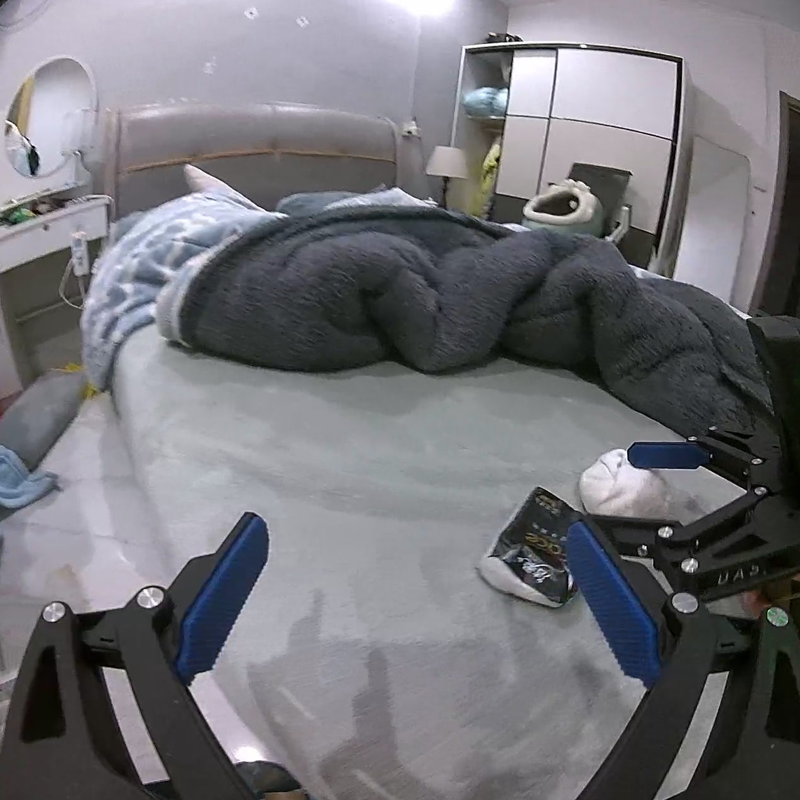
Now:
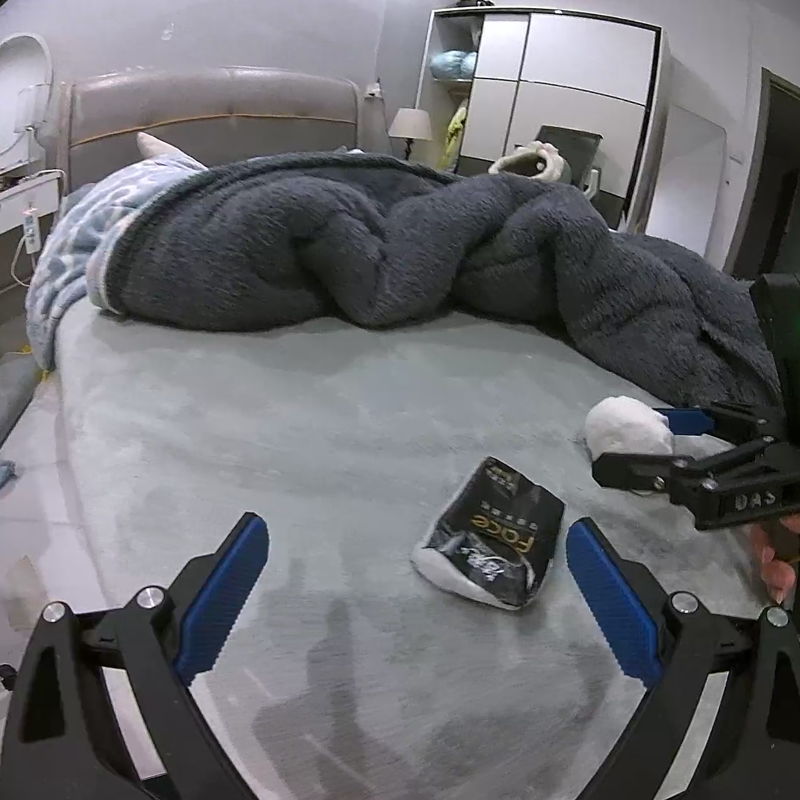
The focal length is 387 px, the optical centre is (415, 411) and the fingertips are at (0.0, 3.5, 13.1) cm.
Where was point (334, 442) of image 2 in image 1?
[406, 473]
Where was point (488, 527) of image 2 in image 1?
[538, 542]
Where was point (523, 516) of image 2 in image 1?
[564, 534]
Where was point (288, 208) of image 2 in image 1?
[359, 264]
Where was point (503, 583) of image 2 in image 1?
[549, 585]
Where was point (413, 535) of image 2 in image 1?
[478, 548]
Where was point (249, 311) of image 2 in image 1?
[320, 354]
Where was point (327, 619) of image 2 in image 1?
[412, 614]
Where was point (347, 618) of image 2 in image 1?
[427, 613]
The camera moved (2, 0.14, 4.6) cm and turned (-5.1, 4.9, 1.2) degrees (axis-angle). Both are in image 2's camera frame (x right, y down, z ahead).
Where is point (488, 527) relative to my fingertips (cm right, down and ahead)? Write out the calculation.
Match in image 1: (538, 542)
Lens distortion: too large to triangulate
Estimated depth ≈ 16.9 cm
Right of the camera ≈ 3.3 cm
Down from the camera ≈ 5.3 cm
Offset = (right, down, depth) − fingertips = (3.3, 5.3, 16.9) − (0.0, 3.5, 13.1) = (3.3, 1.8, 3.8) cm
Between the fingers? no
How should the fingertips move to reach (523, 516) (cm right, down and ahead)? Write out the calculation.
Match in image 1: (564, 534)
Lens distortion: too large to triangulate
Estimated depth ≈ 17.9 cm
Right of the camera ≈ 5.3 cm
Down from the camera ≈ 5.1 cm
Offset = (right, down, depth) − fingertips = (5.3, 5.1, 17.9) − (0.0, 3.5, 13.1) = (5.3, 1.6, 4.8) cm
Between the fingers? no
